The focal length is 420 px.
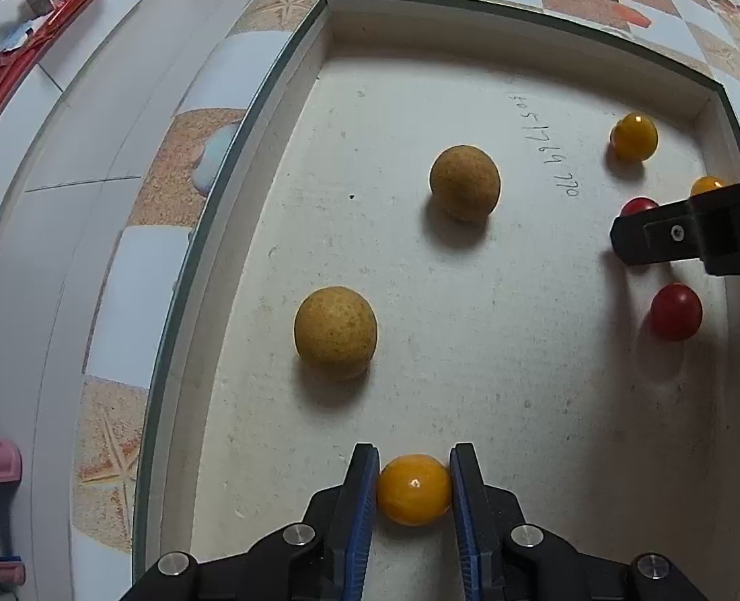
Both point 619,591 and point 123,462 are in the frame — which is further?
point 123,462

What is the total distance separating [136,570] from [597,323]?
0.568 ft

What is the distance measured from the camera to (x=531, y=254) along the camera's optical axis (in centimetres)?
14.1

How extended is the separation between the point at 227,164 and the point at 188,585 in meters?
0.121

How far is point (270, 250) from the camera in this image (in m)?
0.151

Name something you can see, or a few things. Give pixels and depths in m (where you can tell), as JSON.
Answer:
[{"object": "red tomato", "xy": [641, 207]}, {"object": "tray", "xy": [251, 321], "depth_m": 0.143}, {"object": "glossy yellow tomato", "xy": [416, 491], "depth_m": 0.101}]

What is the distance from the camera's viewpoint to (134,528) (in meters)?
0.093

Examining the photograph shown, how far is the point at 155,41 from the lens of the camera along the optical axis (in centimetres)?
110.2

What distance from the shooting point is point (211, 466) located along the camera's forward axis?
0.128m

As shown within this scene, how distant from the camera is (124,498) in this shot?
12.5 centimetres

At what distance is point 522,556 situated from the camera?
0.201 feet

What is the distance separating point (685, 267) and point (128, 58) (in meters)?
1.610

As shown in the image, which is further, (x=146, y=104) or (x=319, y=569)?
(x=146, y=104)

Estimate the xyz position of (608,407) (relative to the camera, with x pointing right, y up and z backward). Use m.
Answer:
(0.081, -0.035, -0.122)

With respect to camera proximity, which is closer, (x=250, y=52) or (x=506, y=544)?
(x=506, y=544)

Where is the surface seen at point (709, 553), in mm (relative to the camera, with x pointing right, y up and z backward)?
(133, -97, -99)

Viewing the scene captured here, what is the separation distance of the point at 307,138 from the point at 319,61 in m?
0.050

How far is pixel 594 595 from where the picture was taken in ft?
0.170
